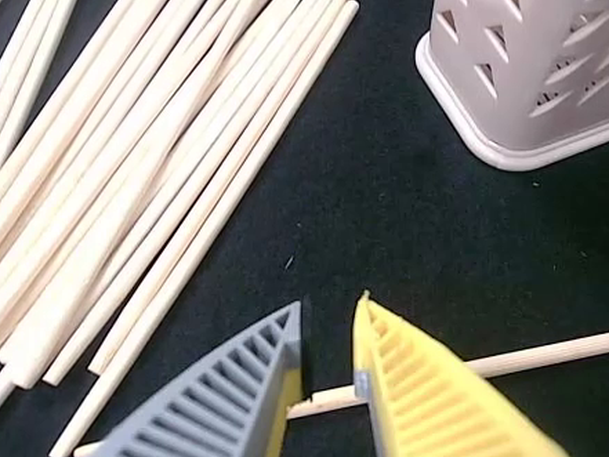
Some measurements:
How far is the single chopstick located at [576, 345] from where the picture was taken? 7.2 inches
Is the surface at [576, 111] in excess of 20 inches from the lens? no
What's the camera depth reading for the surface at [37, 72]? 9.4 inches
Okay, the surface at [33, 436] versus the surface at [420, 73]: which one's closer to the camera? the surface at [33, 436]
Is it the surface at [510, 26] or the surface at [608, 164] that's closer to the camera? the surface at [510, 26]
